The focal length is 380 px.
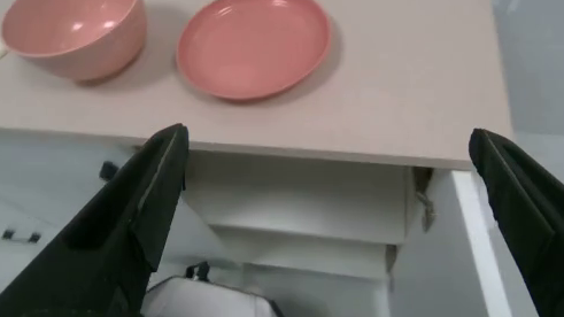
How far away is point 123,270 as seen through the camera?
0.266 ft

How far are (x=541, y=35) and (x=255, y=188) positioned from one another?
784 millimetres

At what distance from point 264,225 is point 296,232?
0.064m

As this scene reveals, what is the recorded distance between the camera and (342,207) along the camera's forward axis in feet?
2.334

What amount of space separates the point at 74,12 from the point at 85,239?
0.472 metres

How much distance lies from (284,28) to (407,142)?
20.3 cm

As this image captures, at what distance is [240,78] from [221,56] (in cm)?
4.3

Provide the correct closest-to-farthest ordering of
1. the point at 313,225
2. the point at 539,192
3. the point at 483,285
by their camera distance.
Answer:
the point at 539,192 → the point at 483,285 → the point at 313,225

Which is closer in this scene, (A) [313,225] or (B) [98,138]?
(B) [98,138]

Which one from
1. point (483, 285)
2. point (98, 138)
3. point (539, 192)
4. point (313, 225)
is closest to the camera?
point (539, 192)

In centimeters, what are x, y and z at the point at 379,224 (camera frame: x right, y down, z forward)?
(17.9, 12.1, 68.4)

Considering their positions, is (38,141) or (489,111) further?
(38,141)

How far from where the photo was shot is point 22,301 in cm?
6.6

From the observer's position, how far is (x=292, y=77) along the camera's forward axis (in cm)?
39.8

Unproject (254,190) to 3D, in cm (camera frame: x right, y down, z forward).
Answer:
(-5.4, 6.3, 76.2)

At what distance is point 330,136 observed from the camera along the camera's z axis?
14.28 inches

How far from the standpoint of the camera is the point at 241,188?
0.769 m

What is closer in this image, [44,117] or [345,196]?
[44,117]

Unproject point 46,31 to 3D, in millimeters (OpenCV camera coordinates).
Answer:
(-267, -145, 437)

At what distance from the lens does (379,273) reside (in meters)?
0.946

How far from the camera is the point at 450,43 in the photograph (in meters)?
0.392

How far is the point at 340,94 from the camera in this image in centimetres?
38.3

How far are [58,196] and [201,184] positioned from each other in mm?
271
